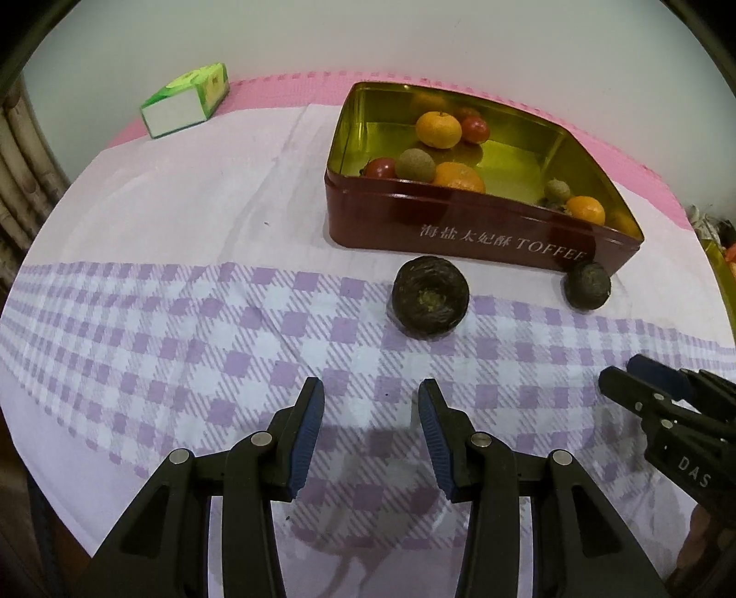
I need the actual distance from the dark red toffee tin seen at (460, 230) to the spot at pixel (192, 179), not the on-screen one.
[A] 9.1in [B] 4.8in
A
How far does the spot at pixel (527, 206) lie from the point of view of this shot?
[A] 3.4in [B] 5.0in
B
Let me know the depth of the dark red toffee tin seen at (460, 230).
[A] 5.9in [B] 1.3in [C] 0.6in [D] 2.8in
A
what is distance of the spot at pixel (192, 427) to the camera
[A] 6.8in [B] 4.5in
B
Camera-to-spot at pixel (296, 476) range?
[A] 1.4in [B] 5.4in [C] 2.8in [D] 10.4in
C
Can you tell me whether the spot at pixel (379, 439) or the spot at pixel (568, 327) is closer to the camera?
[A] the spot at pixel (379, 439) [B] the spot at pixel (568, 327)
A
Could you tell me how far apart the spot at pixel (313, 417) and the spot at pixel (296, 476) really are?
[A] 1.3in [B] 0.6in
A
